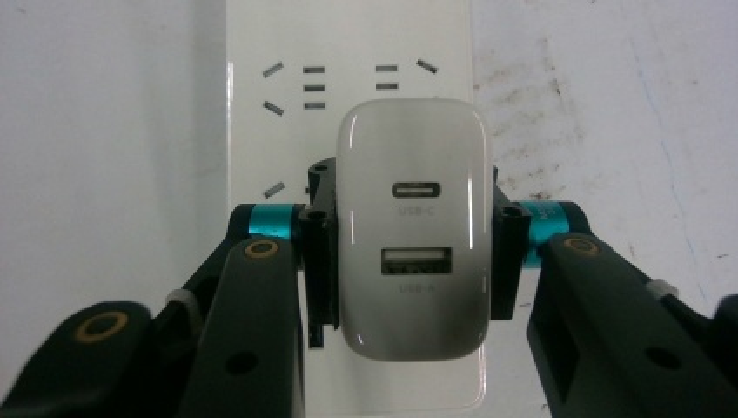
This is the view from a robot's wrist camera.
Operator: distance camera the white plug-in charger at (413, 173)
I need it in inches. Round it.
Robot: Around 3 in.
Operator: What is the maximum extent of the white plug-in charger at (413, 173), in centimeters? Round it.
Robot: 6 cm end to end.
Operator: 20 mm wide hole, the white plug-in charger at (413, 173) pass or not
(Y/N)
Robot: N
